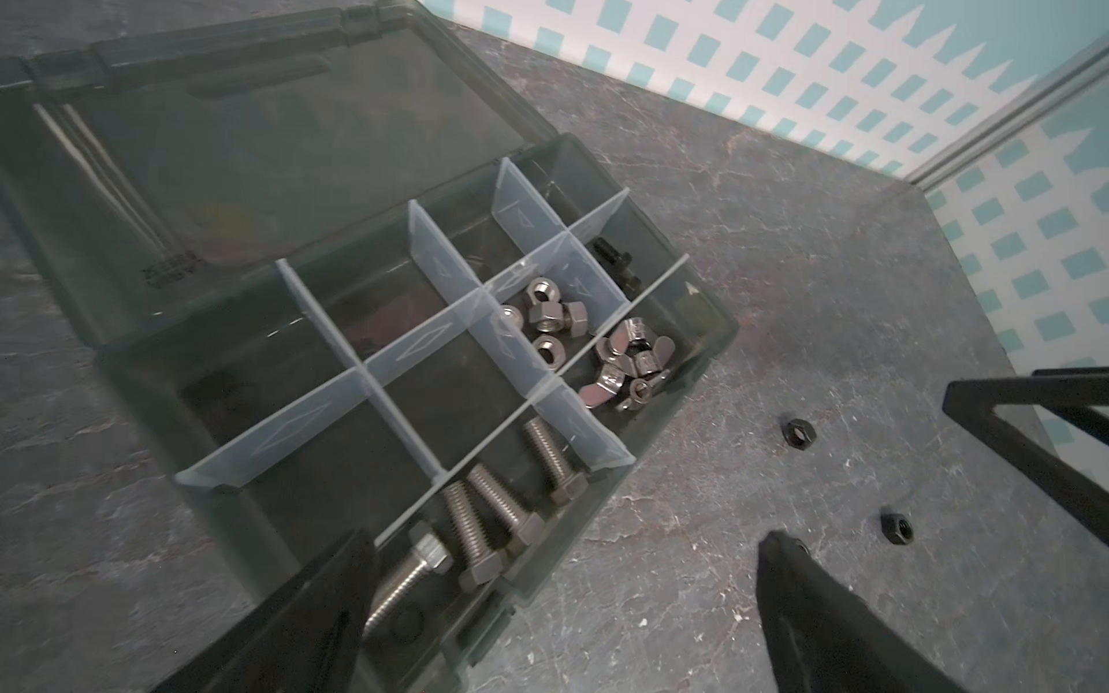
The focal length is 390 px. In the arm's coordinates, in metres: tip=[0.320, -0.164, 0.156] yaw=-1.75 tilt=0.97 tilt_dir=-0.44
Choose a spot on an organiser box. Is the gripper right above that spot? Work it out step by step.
Organiser box: pixel (713, 317)
Going straight down, the gripper lands at: (472, 548)
Error right in the picture ~ 0.166 m
Error up in the picture ~ 0.147 m
Picture right, in the arm's axes = (cos(yaw), sin(yaw)) = (cos(-1.75), sin(-1.75)) = (-0.178, -0.984)
Picture up, in the arm's axes = (-sin(yaw), cos(yaw)) = (0.984, -0.178)
Move = error right * picture right + error up * picture up = 0.166 * (-0.178, -0.984) + 0.147 * (0.984, -0.178) = (0.115, -0.190) m
New position = tip + move = (0.320, -0.164) + (0.115, -0.190) = (0.435, -0.354) m
Distance to move = sqrt(0.115**2 + (-0.190)**2) = 0.222 m
Lined up (within 0.02 m)? 0.222 >= 0.02, so no
